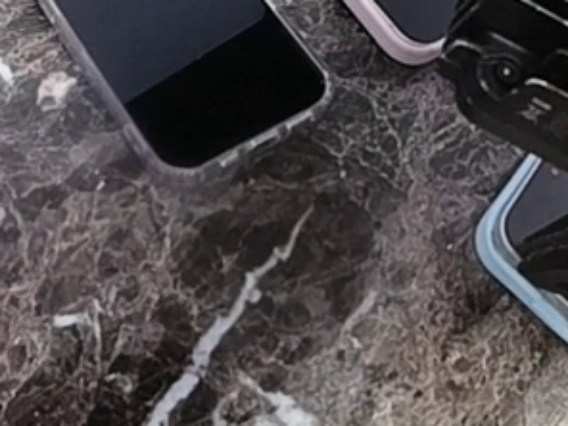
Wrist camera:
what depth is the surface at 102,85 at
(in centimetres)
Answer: About 21.3cm
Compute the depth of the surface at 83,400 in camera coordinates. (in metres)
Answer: About 0.183m
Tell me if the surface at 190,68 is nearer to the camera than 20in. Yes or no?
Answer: Yes
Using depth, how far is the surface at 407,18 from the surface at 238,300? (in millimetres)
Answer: About 130mm
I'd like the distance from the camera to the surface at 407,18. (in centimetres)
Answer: About 25.1cm
